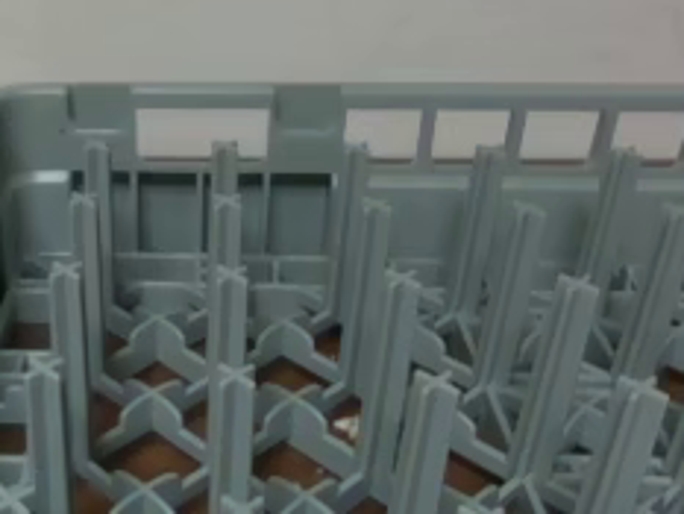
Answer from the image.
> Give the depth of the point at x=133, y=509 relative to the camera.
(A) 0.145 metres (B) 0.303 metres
B
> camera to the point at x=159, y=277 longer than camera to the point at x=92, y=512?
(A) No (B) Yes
B
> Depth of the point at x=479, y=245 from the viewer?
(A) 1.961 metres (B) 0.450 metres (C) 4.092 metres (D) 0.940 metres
B
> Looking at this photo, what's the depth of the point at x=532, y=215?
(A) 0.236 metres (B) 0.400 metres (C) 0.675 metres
B
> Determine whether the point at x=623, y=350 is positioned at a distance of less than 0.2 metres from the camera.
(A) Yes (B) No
B
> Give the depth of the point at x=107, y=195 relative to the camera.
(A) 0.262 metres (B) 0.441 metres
B
